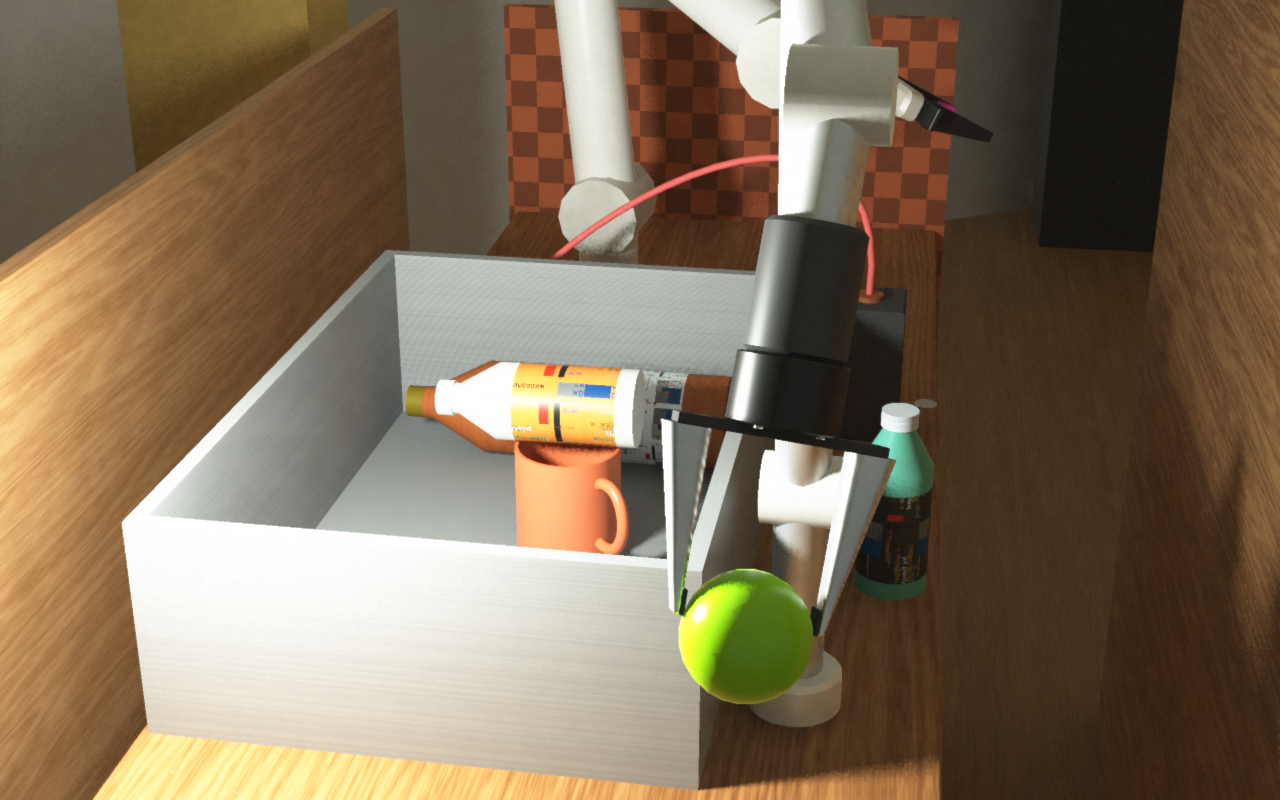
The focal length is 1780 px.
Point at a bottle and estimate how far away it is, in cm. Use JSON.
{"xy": [899, 513], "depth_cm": 143.0}
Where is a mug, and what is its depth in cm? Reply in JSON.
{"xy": [570, 498], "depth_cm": 146.8}
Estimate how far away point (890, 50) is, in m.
0.937
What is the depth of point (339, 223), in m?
2.195
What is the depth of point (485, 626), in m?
1.197
